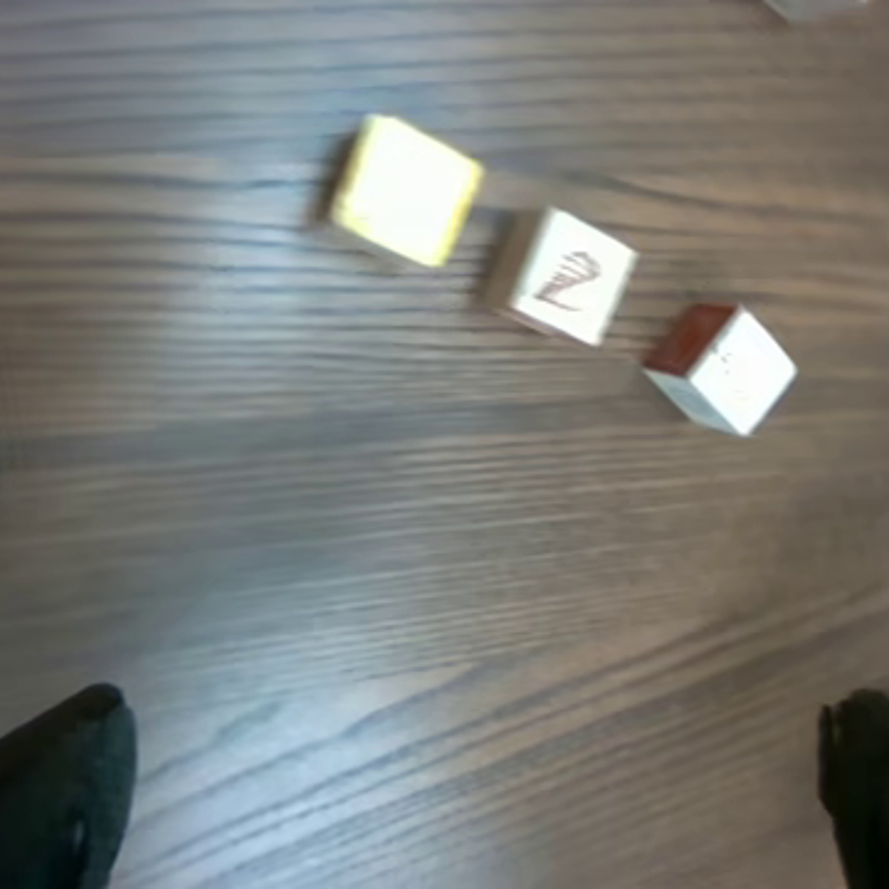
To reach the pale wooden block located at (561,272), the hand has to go right.
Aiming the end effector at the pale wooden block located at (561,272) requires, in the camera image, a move up.
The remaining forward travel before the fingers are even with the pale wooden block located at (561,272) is 155 mm.
